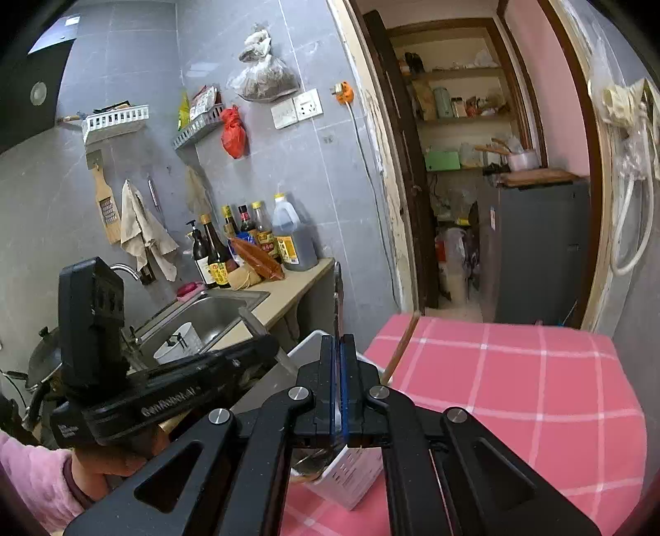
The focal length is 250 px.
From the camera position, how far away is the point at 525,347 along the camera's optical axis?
0.961ft

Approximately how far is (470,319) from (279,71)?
162.6 cm

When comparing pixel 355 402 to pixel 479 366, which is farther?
pixel 479 366

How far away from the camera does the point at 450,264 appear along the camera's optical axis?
4.950 feet

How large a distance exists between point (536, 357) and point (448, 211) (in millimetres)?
1734

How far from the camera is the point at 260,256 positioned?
0.754 metres

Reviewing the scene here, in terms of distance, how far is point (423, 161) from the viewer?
138.0 cm

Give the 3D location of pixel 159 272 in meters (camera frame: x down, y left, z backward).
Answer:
(-0.021, 0.627, -0.778)

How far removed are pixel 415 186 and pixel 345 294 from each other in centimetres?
83.7

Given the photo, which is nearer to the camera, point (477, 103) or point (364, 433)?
point (364, 433)

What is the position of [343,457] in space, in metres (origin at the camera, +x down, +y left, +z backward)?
(0.128, -0.008, -0.150)

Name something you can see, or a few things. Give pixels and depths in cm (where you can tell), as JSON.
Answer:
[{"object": "steel sink", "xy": [206, 318], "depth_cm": 82.4}, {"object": "white slotted holder", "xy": [351, 474], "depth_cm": 16.8}, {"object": "wooden handle", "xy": [402, 342]}, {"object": "dark metal utensil handle", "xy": [338, 289]}]

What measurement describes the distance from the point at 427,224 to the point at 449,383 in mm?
1260

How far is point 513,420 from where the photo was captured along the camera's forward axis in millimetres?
218

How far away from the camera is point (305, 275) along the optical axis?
77.7cm

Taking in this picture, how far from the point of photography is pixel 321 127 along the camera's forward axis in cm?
64.8

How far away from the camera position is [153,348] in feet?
2.105

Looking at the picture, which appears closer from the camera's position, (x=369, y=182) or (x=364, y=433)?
(x=364, y=433)
